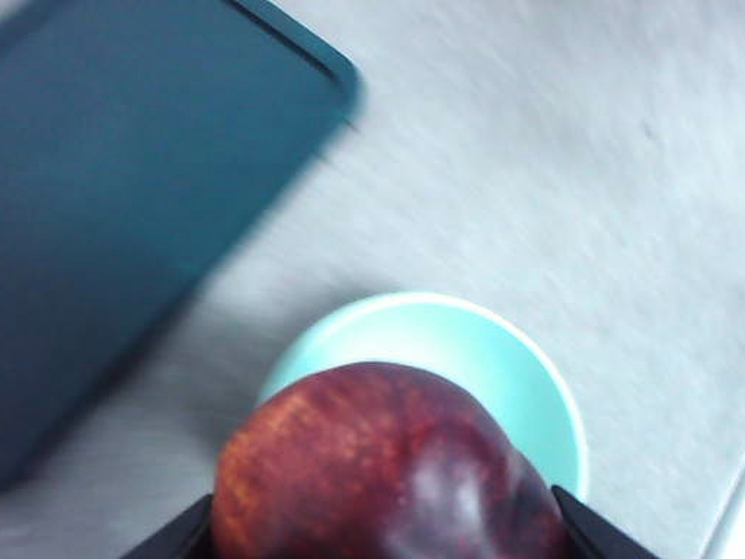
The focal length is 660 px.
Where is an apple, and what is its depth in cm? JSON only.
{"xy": [392, 542], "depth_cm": 9.2}
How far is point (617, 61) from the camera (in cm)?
37.6
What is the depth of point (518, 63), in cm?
36.4
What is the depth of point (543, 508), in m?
0.11
